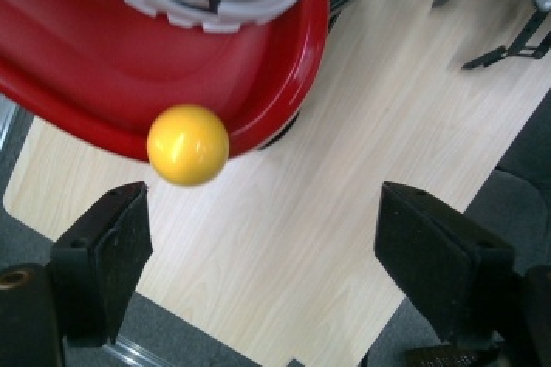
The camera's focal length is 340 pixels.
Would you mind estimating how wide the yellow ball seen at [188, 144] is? 2.9 centimeters.
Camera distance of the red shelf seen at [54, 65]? 13.2 centimeters.
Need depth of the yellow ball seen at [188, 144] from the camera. 11.6 centimeters.
